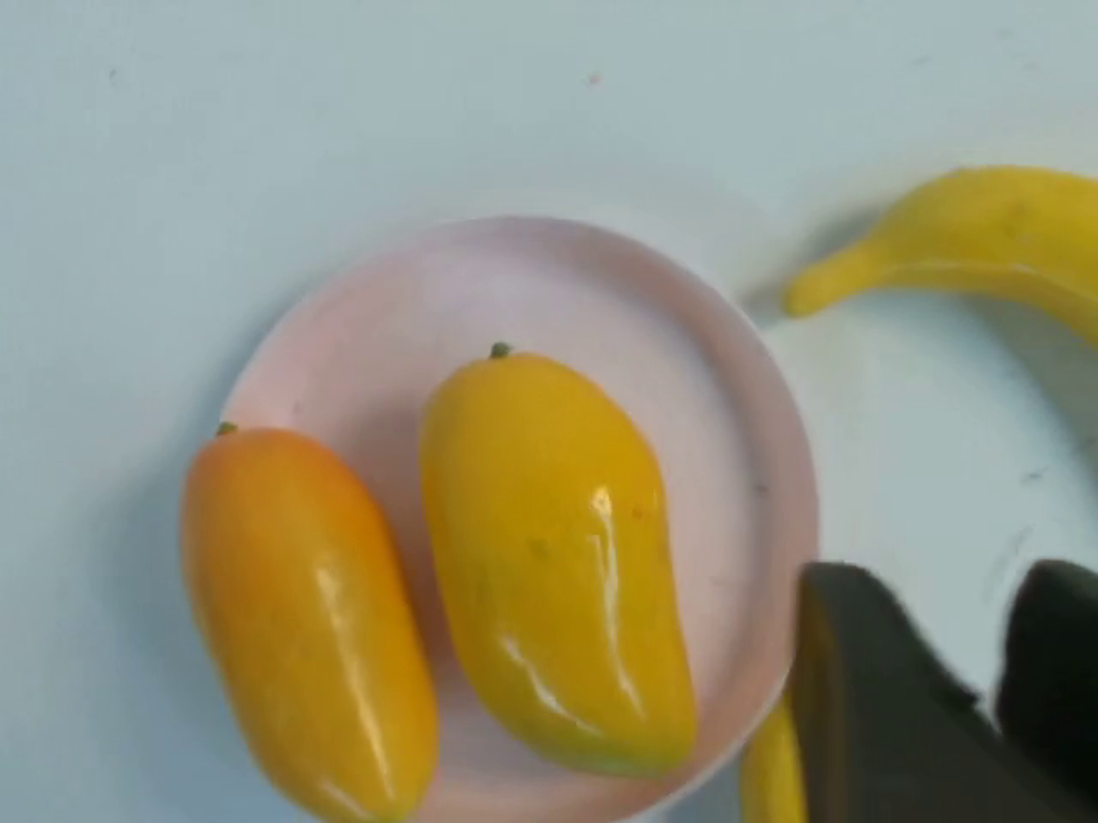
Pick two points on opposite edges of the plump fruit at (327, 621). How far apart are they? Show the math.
Real span ≈ 5.1 cm
Edges: (213, 654), (406, 600)
Span in the image = √((406 - 213)² + (654 - 600)²) = 200 px
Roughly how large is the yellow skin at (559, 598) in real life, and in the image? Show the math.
Real span ≈ 10.8 cm
Edges: (523, 354), (584, 768)
Span in the image = √((584 - 523)² + (768 - 354)²) = 418 px
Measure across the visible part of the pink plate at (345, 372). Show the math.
Real span ≈ 17.9 cm
Edges: (425, 234), (690, 788)
Span in the image = √((690 - 425)² + (788 - 234)²) = 614 px
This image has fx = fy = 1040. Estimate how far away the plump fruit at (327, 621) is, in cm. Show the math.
Distance from the camera = focal length × real span / span in the image = 1040 × 5.1 / 200 = 26.5 cm
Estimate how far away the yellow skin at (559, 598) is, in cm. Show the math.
Distance from the camera = focal length × real span / span in the image = 1040 × 10.8 / 418 = 26.9 cm
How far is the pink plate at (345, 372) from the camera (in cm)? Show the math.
Distance from the camera = focal length × real span / span in the image = 1040 × 17.9 / 614 = 30.3 cm
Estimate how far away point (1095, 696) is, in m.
0.100
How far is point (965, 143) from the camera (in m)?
0.314
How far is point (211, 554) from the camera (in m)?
0.273
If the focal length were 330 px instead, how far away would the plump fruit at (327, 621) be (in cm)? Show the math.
Distance from the camera = focal length × real span / span in the image = 330 × 5.1 / 200 = 8.4 cm
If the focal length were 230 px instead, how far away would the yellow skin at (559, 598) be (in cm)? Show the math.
Distance from the camera = focal length × real span / span in the image = 230 × 10.8 / 418 = 5.9 cm
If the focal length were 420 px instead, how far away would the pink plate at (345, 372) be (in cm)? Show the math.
Distance from the camera = focal length × real span / span in the image = 420 × 17.9 / 614 = 12.2 cm
